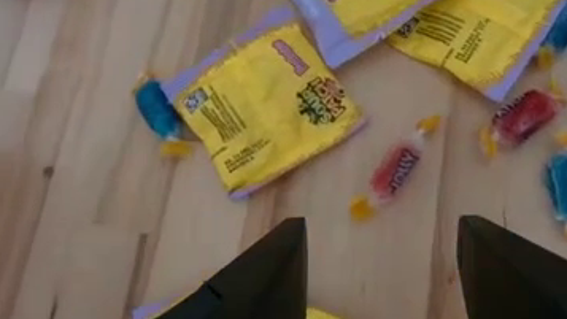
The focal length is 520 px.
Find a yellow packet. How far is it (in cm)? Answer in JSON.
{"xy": [259, 100], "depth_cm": 25.7}
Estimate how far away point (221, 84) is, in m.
0.262
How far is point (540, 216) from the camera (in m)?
0.236
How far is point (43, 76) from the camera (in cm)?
29.6
